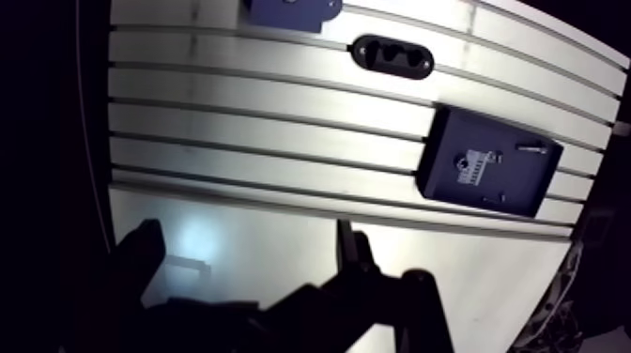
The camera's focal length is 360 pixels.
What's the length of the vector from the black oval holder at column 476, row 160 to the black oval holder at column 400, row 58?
Close to 7.6 in.
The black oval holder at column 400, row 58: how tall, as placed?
I'd say 1.6 in.
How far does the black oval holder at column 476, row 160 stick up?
It's 1.2 in tall.
